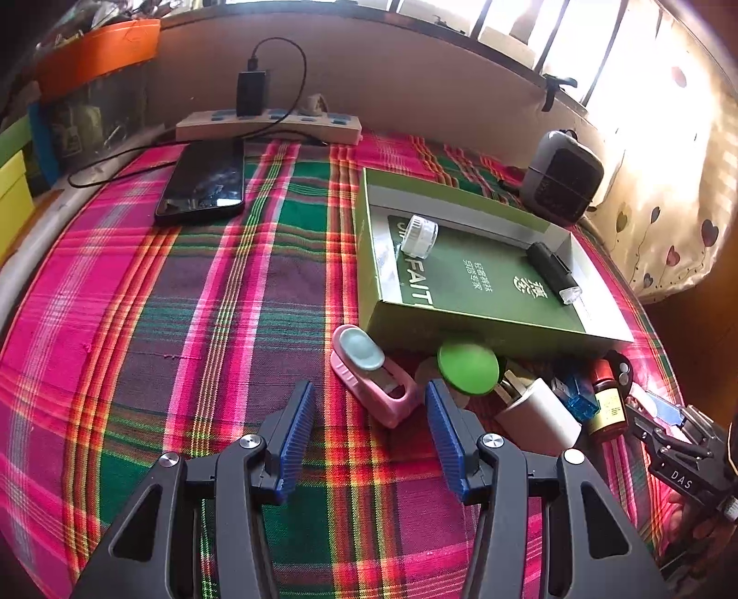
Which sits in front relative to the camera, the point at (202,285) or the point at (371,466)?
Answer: the point at (371,466)
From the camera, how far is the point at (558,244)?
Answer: 26.7cm
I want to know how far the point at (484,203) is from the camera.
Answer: 23.3cm
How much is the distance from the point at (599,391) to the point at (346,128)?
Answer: 38.2cm
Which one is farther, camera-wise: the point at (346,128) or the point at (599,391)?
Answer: the point at (346,128)
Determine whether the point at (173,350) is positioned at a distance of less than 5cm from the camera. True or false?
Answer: false
